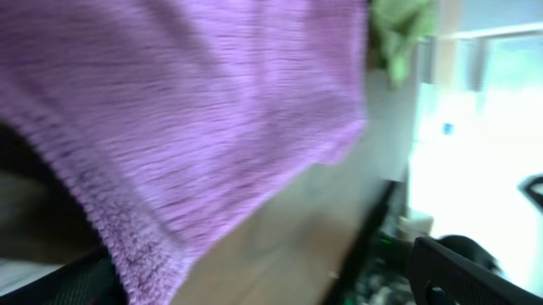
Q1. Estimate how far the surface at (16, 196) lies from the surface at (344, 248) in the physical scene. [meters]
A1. 0.38 m

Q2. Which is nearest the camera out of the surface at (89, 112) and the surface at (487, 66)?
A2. the surface at (89, 112)

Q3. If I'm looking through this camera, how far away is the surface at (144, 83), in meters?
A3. 0.12 m

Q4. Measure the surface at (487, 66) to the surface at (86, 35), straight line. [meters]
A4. 3.90 m

